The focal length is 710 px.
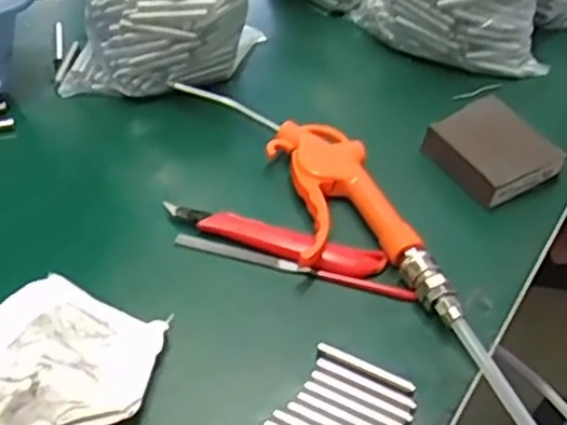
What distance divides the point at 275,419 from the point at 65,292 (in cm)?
15.0

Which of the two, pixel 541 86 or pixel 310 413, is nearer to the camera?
pixel 310 413

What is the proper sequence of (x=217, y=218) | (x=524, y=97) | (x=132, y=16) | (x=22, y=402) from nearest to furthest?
1. (x=22, y=402)
2. (x=217, y=218)
3. (x=132, y=16)
4. (x=524, y=97)

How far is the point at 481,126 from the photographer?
1.796ft

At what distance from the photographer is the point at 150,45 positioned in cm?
54.9

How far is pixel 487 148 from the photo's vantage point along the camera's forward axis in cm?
53.2

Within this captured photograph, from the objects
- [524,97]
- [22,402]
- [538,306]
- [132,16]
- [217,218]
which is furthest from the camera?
[538,306]

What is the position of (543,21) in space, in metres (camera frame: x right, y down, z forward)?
(0.249, -0.183, 0.689)

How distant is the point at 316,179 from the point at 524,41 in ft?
0.827

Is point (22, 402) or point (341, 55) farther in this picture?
point (341, 55)

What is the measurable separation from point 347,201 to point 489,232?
0.116 meters

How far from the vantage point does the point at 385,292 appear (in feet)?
1.491

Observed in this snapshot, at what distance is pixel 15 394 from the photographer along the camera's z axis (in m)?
0.358

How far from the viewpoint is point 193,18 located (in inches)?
21.02

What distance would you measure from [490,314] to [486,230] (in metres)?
0.103

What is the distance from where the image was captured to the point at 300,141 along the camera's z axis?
0.531m

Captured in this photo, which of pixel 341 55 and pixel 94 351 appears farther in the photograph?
pixel 341 55

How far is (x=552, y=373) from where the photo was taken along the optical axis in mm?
1480

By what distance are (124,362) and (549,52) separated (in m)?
0.599

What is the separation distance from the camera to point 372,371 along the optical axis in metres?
0.409

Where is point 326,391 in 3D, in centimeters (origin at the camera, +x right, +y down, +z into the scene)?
(2.4, 10.0, 39.9)

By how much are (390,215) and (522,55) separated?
9.64 inches

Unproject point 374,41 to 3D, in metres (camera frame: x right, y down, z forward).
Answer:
(0.086, -0.162, 0.677)
